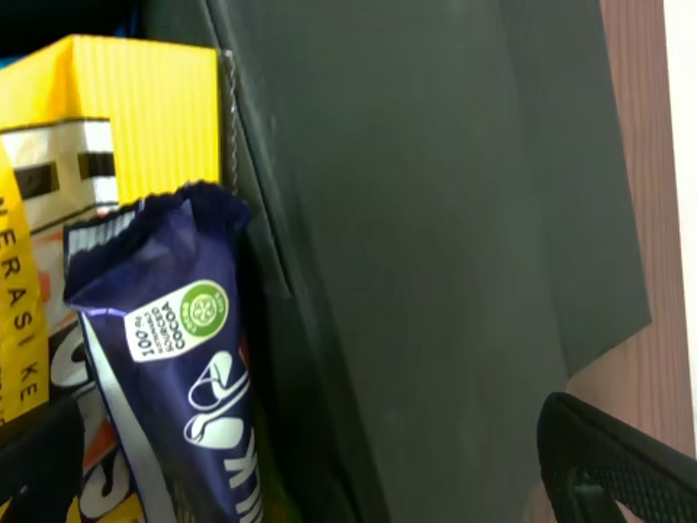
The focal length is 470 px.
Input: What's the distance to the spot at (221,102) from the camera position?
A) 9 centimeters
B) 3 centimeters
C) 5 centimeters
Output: A
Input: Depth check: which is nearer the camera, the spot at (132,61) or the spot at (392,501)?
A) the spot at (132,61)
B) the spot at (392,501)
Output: A
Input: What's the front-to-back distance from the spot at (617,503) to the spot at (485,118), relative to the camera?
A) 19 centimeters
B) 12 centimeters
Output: B
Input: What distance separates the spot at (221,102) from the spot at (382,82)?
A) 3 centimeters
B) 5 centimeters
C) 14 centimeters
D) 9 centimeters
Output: B
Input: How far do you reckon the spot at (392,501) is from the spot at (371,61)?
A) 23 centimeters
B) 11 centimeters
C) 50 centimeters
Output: B
